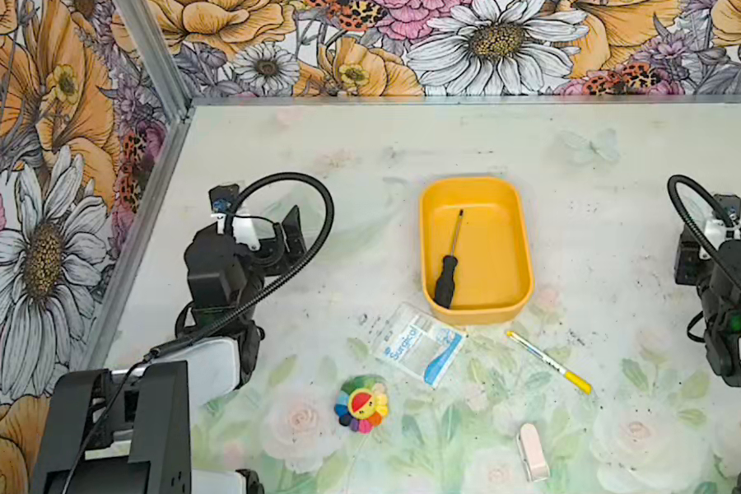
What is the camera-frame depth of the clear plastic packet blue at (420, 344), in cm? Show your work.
Real size ≈ 11.0 cm
Opposite edges: (387, 326), (452, 363)
Apparent size = √((452 − 387)² + (363 − 326)²) = 75 px
Focal length ≈ 630 px
Depth = focal length × real size ÷ apparent size = 630 × 11.0 ÷ 75 = 92.4 cm
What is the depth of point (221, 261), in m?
0.69
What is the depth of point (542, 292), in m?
0.96
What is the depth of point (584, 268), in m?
1.00
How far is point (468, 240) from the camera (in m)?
1.05
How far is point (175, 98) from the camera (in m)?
1.24
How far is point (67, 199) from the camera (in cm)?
92.4
